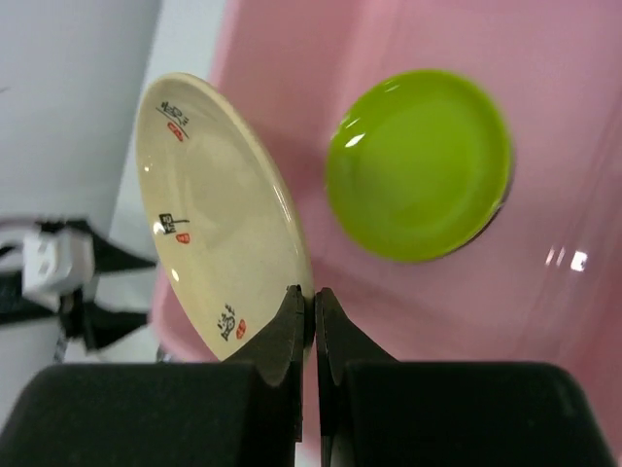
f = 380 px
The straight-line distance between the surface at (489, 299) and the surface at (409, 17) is 26 centimeters.
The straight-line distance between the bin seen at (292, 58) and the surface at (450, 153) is 15 centimeters.
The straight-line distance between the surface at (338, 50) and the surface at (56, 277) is 32 centimeters.
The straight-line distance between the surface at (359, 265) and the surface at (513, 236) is 14 centimeters.
